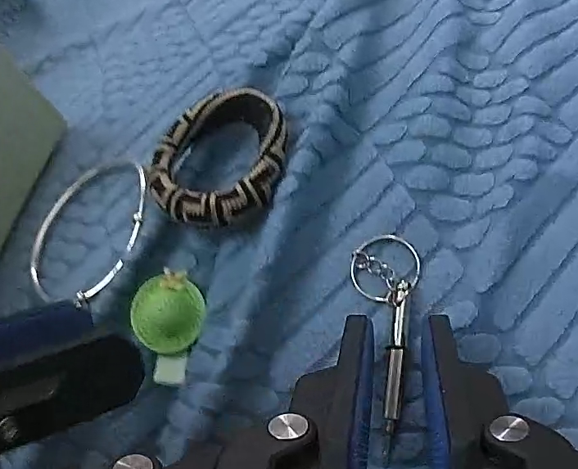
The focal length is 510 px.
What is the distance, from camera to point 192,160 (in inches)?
6.76

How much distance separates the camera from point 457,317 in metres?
0.127

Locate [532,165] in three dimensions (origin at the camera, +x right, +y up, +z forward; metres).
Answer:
(0.074, 0.021, 0.139)

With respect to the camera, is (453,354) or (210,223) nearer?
(453,354)

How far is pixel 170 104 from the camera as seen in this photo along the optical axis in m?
0.214

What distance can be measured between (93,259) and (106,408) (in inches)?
3.52

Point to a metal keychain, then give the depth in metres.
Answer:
(398, 300), 0.134 metres

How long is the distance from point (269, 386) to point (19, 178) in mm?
163

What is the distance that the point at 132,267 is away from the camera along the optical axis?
0.169 meters

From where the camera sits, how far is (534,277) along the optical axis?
12.5 cm

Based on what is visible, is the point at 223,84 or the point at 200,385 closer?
the point at 200,385

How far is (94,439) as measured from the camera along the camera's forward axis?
0.485 ft

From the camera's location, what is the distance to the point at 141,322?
0.153m

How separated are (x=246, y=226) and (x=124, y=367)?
0.210 feet

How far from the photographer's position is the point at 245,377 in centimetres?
13.7

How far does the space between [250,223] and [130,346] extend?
0.060m

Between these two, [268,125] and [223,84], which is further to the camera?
[223,84]

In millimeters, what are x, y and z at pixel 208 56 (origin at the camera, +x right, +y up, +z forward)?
(-40, 82, 222)
